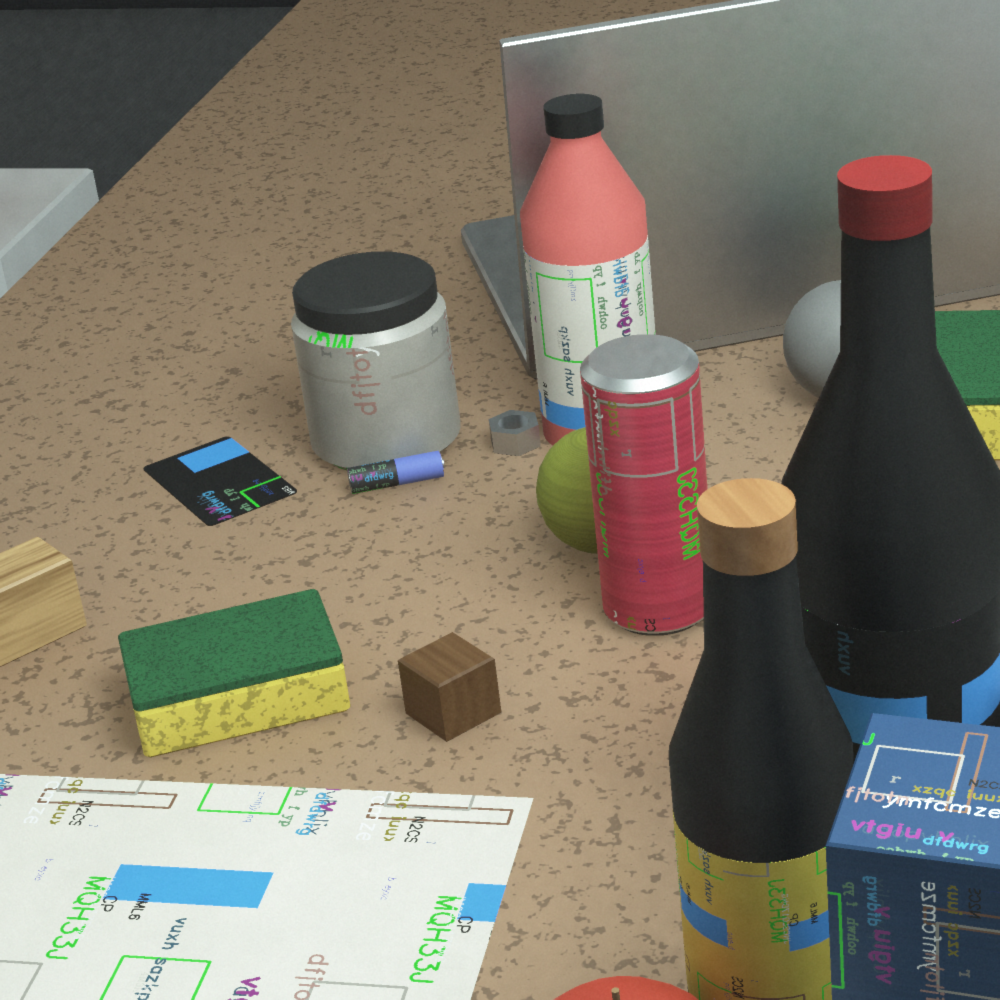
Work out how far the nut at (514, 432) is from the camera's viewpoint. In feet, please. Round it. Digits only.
4
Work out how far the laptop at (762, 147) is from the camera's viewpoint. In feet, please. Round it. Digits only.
4
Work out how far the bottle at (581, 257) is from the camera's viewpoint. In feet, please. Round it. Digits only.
4
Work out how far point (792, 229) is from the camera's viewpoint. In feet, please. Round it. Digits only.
4
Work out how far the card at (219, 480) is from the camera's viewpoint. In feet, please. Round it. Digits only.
4
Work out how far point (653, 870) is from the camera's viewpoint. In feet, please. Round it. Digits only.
3
